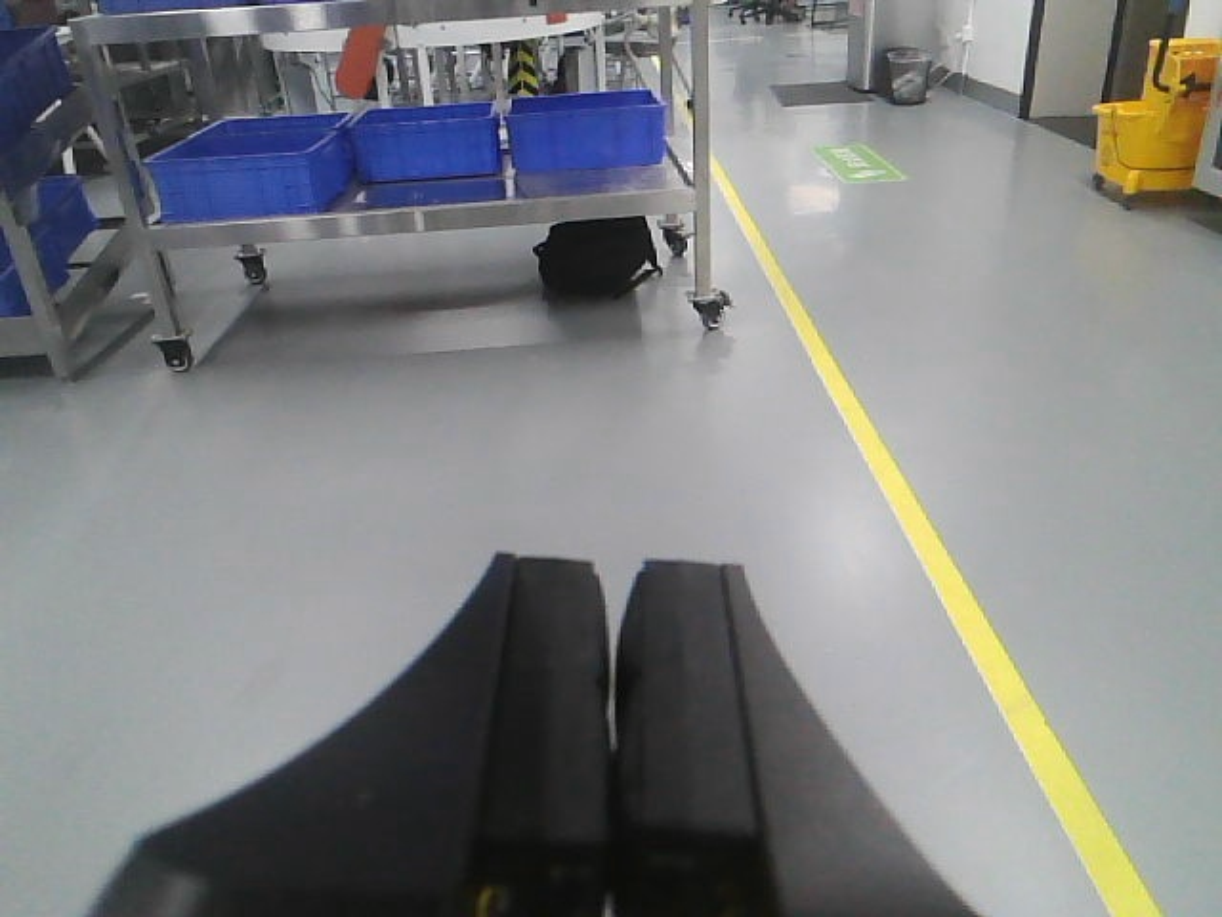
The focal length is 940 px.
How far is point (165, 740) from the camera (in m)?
1.306
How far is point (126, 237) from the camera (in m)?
2.731
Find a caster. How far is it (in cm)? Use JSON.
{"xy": [176, 348], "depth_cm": 239.8}
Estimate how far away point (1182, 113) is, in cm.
319.8
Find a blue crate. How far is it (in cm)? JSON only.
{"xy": [579, 128], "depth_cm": 262.8}
